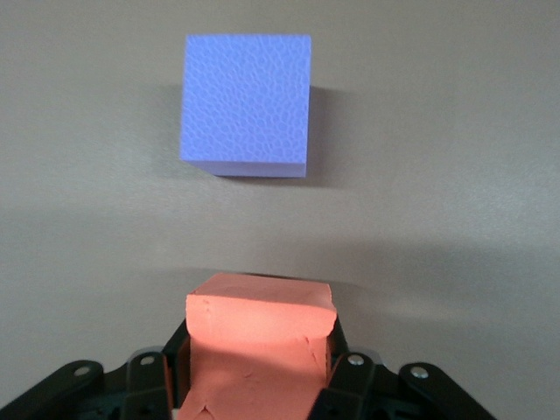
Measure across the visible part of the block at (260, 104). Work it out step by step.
Real size ≈ 6.0 cm
Endpoints: (183, 102), (308, 106)
Apparent size = √((308 − 183)² + (106 − 102)²) = 125 px
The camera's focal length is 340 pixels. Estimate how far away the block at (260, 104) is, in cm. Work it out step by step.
Distance from the camera = focal length × real size / apparent size = 340 × 6.0 / 125 = 16.3 cm
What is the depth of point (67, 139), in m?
0.224
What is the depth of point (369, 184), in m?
0.213
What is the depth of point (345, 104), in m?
0.214
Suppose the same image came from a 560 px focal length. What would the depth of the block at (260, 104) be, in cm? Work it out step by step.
Distance from the camera = focal length × real size / apparent size = 560 × 6.0 / 125 = 26.9 cm
